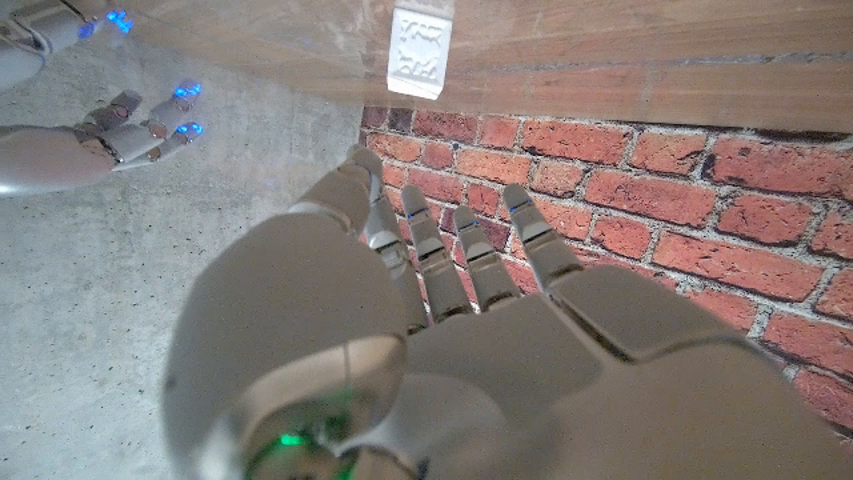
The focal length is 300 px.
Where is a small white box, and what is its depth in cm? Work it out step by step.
Position in the image: (420, 50)
Edge pixels: (389, 50), (447, 58)
Size in the image = sqrt((447 - 389)**2 + (58 - 50)**2) = 59 px
Real size ~ 5.3 cm
Depth = focal length * real size / size in the image = 300 * 5.3 / 59 = 26.9 cm
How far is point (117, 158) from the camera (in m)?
0.240
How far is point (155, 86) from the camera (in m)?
0.589
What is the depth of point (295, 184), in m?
0.876
